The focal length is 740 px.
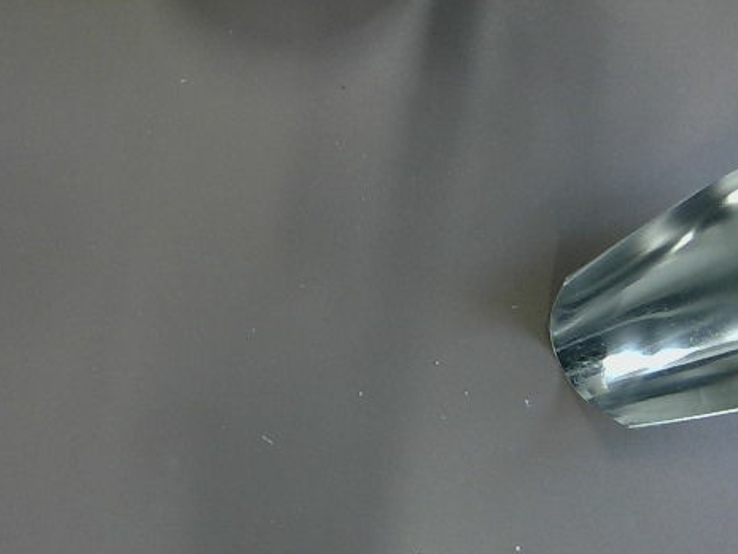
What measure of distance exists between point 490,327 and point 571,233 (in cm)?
5.8

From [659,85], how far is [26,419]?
334 millimetres

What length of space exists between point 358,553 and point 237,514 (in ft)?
0.185

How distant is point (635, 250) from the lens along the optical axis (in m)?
0.318

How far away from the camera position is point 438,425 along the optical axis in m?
0.335

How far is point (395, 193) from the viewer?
345 millimetres

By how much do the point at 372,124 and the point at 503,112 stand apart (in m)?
0.062

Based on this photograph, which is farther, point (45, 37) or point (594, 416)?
point (45, 37)

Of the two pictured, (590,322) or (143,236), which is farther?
(143,236)

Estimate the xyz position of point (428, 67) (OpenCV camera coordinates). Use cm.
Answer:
(2.9, -10.1, 34.9)

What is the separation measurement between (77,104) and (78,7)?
1.96 inches

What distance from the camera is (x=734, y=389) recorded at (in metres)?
0.310

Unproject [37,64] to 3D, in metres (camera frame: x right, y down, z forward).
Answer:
(-0.163, -0.104, 0.360)

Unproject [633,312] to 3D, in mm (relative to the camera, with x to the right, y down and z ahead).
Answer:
(116, 16, 320)

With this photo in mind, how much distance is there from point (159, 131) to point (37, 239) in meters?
0.077

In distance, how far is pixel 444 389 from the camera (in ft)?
1.103

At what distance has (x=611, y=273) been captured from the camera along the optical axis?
32.0cm

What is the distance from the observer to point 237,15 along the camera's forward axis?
356 millimetres

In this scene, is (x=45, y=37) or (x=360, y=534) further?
(x=45, y=37)

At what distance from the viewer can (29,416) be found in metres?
0.345

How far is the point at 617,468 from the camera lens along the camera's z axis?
1.078 feet
